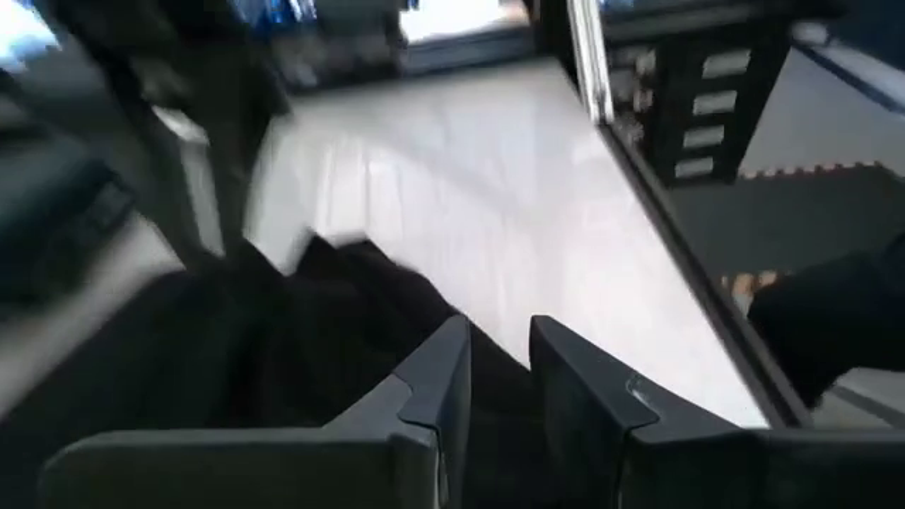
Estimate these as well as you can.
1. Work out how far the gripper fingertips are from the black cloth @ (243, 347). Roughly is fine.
0.18 m.
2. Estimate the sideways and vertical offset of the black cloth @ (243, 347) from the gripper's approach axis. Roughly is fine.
0.12 m left, 0.07 m down.
